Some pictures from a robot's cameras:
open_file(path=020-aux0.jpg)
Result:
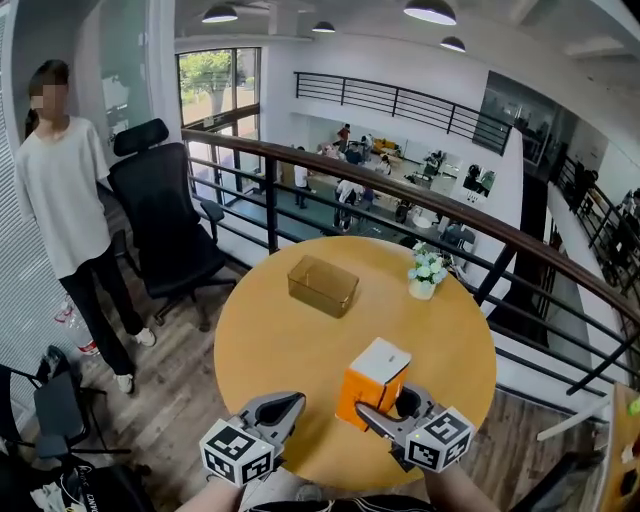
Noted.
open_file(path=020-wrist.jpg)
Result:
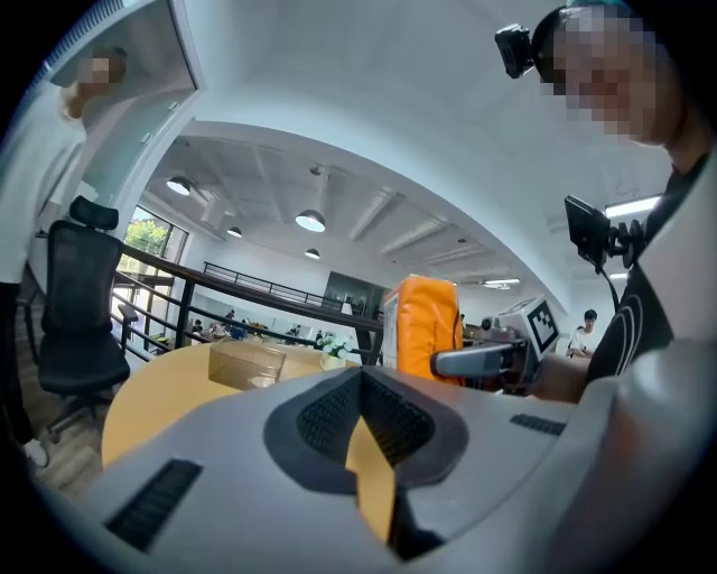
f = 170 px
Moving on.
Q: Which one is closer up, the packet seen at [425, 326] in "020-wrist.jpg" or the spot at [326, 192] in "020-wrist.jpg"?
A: the packet seen at [425, 326] in "020-wrist.jpg"
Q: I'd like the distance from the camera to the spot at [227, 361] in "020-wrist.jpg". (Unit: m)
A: 0.31 m
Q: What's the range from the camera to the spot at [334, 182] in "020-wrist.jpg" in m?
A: 2.80 m
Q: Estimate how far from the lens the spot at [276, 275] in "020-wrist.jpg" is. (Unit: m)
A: 5.11 m
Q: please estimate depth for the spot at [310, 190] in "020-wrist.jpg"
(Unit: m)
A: 3.07 m
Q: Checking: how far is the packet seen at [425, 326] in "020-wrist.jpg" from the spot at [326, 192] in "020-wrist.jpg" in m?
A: 3.59 m
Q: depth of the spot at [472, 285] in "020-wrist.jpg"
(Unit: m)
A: 4.84 m
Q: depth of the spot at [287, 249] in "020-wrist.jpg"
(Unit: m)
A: 5.03 m
